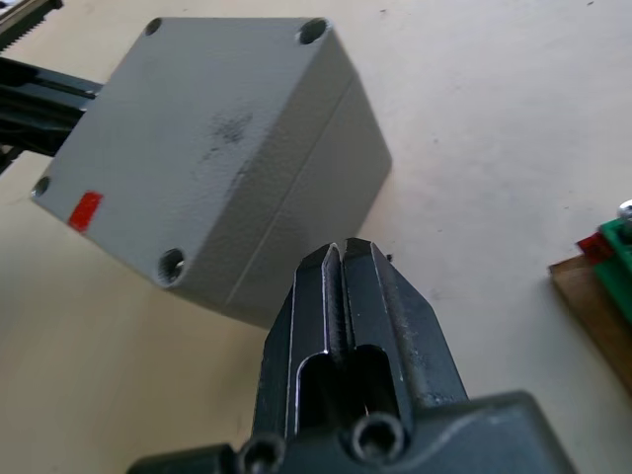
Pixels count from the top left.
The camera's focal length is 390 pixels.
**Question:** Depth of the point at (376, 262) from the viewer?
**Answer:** 3.1 in.

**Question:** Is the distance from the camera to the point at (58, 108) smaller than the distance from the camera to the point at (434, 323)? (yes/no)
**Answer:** No.

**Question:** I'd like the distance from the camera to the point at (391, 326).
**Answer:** 2.5 in.

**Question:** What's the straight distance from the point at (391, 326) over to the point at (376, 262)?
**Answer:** 0.7 in.

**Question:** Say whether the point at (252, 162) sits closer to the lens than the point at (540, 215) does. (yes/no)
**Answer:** Yes.

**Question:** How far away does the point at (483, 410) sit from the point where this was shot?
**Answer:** 1.9 in.

